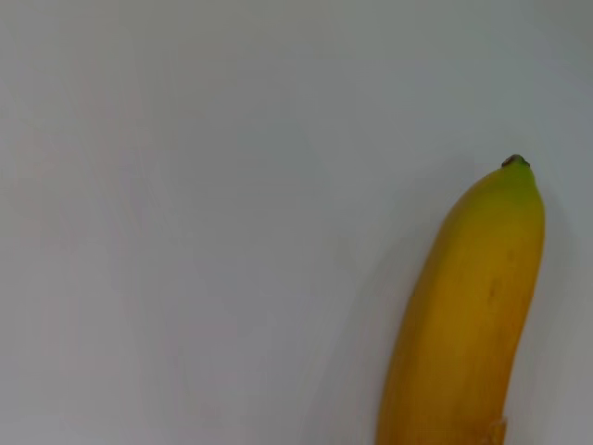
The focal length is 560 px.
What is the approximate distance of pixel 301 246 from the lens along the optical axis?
262 mm

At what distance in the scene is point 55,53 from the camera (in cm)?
26.8

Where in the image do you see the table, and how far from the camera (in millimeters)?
[186,233], 258 millimeters

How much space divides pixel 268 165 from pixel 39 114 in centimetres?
10.7

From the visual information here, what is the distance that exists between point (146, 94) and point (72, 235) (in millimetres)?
75

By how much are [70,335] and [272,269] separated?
92 millimetres

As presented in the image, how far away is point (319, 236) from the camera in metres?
0.262

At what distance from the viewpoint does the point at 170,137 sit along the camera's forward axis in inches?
10.53

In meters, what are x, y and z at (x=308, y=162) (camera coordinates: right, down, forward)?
(0.008, -0.030, 0.270)

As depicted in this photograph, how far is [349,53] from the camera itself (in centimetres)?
28.4

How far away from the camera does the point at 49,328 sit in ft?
0.803

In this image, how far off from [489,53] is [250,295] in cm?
17.7

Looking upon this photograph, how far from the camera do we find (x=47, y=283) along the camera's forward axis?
9.77 inches

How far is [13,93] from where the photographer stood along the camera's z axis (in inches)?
10.35

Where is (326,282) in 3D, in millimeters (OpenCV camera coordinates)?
(17, 27, 260)
